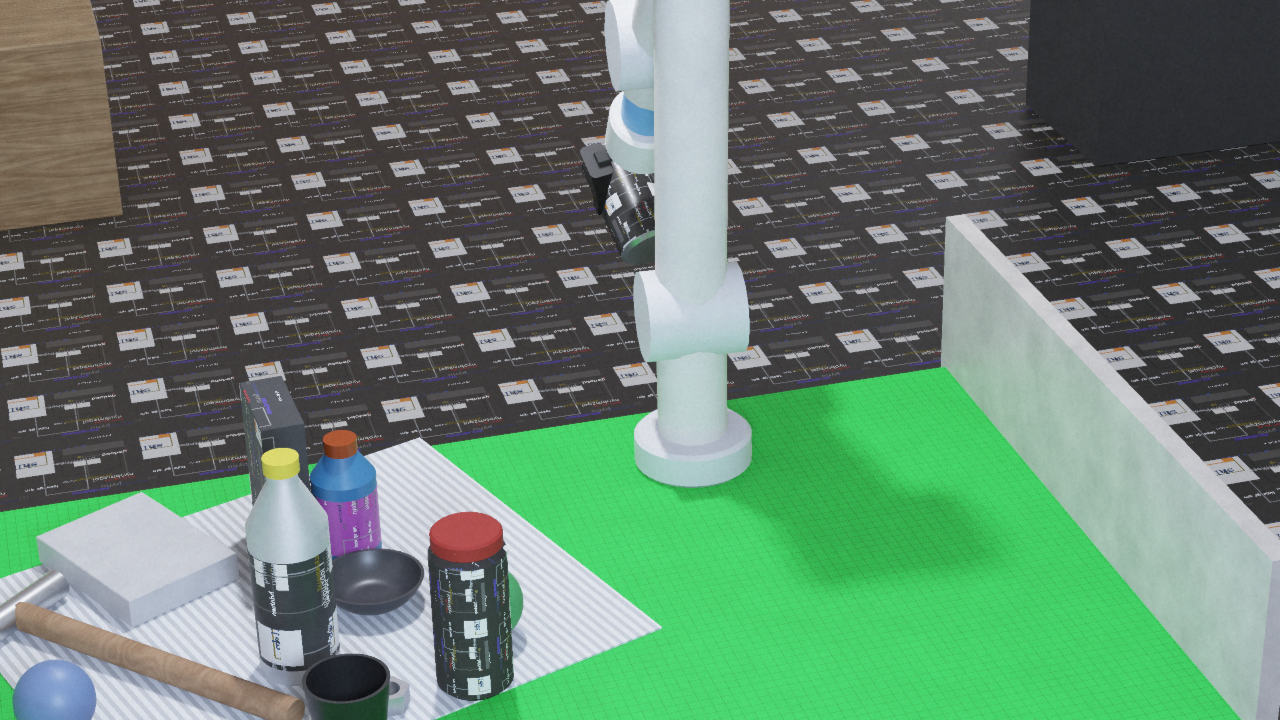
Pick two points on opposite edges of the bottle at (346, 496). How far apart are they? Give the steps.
True size ≈ 11.0 cm
Edges: (332, 431), (359, 549)
Apparent size = √((359 − 332)² + (549 − 431)²) = 121 px
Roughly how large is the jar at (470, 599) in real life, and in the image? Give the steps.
True size ≈ 15.9 cm
Edges: (464, 512), (477, 700)
Apparent size = √((477 − 464)² + (700 − 512)²) = 188 px
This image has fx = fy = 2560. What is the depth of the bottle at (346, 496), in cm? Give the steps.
Distance from the camera = focal length × true size / apparent size = 2560 × 11.0 / 121 = 232.7 cm
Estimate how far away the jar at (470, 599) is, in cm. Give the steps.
Distance from the camera = focal length × true size / apparent size = 2560 × 15.9 / 188 = 216.5 cm
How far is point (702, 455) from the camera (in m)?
2.410
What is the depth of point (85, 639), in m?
2.178
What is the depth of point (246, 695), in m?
2.097
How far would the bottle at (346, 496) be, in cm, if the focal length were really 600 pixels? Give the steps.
Distance from the camera = focal length × true size / apparent size = 600 × 11.0 / 121 = 54.5 cm
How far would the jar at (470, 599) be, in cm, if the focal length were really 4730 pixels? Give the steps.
Distance from the camera = focal length × true size / apparent size = 4730 × 15.9 / 188 = 400.0 cm
